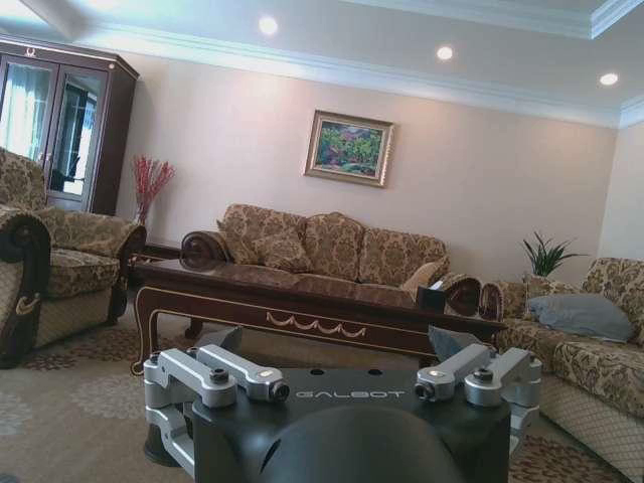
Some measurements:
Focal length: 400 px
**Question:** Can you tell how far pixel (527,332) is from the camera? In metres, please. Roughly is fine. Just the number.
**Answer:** 2.19

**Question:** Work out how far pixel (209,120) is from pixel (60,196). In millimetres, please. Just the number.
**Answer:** 1513

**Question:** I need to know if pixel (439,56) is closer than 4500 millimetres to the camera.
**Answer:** yes

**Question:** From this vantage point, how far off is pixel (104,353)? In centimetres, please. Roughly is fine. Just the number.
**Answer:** 200

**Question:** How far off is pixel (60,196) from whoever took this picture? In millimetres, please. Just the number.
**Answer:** 3500

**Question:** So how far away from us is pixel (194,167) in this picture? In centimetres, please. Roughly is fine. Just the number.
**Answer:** 387

